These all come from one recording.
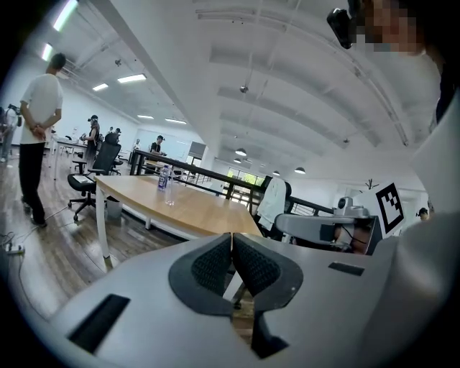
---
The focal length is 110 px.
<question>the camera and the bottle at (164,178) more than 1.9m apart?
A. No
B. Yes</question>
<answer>A</answer>
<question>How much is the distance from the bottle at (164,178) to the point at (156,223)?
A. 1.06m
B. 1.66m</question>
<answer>A</answer>
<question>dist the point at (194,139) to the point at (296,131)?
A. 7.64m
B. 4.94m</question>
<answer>B</answer>
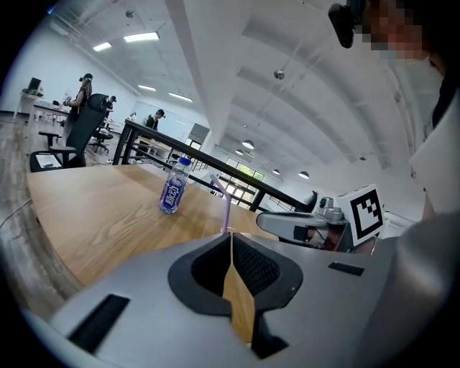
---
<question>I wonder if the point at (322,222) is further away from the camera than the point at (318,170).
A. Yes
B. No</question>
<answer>B</answer>
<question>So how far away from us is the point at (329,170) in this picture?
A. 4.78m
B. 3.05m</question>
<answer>A</answer>
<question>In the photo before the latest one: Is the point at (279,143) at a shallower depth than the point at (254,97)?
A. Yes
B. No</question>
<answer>B</answer>
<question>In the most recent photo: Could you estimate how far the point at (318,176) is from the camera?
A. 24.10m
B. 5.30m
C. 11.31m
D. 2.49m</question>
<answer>B</answer>
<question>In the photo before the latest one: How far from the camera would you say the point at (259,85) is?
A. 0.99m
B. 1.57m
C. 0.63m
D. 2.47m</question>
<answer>D</answer>
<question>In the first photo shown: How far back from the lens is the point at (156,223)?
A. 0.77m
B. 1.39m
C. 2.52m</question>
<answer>B</answer>
